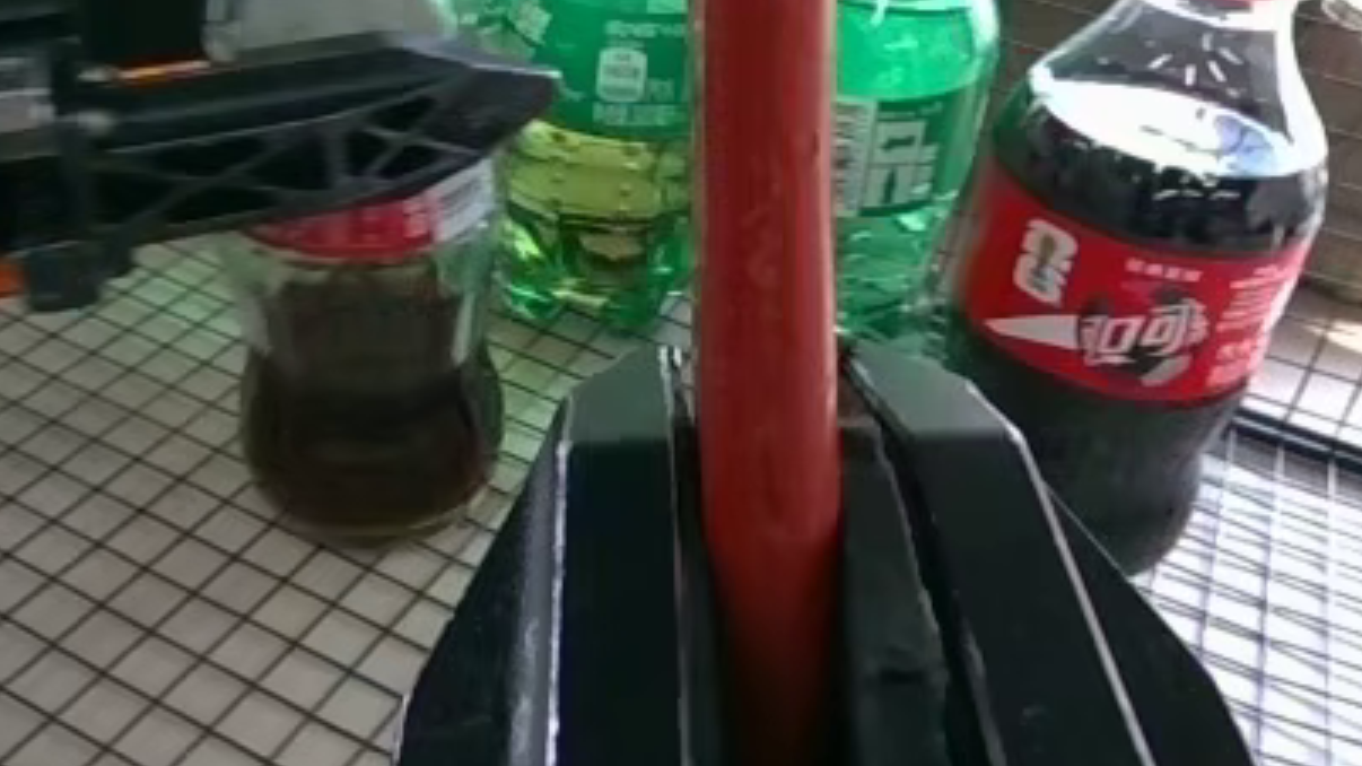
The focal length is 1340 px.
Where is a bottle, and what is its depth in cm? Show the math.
Location: (1150, 181)
Edge pixels: (993, 121), (1302, 260)
Span in the image = sqrt((1302 - 993)**2 + (260 - 121)**2) = 339 px
Physical span ~ 5.9 cm
Depth = focal length * physical span / span in the image = 1340 * 5.9 / 339 = 23.3 cm
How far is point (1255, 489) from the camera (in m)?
0.332
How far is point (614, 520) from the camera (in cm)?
6.9
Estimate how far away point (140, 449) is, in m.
0.298
